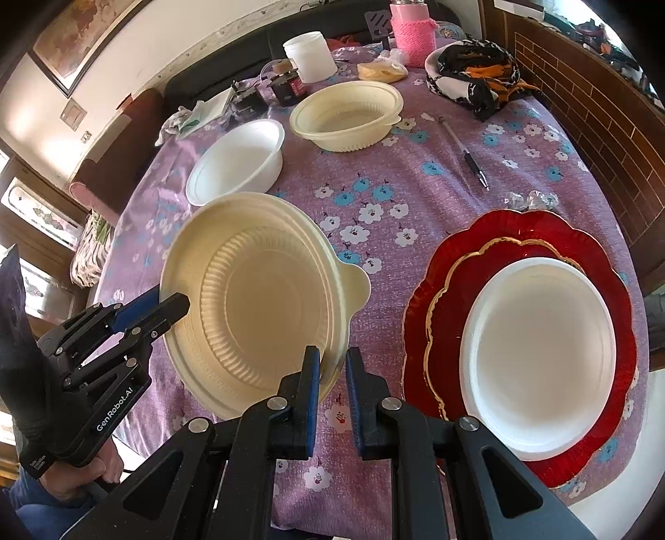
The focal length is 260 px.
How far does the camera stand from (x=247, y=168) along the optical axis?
33.9 cm

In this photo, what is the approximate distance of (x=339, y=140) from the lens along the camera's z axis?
10.09 inches

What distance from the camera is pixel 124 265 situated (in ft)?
1.247

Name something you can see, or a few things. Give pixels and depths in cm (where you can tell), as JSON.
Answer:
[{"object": "red scalloped plate", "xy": [453, 266], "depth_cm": 16.8}, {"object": "pen", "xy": [471, 161], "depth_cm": 22.3}, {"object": "brick-patterned wall", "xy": [602, 125]}, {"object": "white bowl", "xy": [237, 160], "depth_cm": 33.2}, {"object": "beige ribbed bowl", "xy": [266, 308], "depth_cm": 17.1}]

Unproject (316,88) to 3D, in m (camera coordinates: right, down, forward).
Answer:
(-0.022, -0.383, 0.385)

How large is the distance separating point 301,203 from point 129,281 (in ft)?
1.121

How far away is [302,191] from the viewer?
11.23 inches

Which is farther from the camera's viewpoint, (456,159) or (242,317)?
(456,159)

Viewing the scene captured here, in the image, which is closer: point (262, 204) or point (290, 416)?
point (290, 416)

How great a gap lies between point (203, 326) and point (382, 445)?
15.9cm

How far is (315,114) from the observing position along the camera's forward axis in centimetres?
30.5

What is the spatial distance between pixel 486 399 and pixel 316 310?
119mm

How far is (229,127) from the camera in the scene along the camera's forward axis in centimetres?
42.4

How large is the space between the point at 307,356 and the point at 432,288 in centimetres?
10.0

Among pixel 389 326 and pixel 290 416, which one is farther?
pixel 389 326

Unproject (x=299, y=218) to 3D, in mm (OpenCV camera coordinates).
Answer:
(-15, -35, 127)

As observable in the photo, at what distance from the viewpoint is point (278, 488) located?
165 mm

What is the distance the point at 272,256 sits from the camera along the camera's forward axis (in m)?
0.167
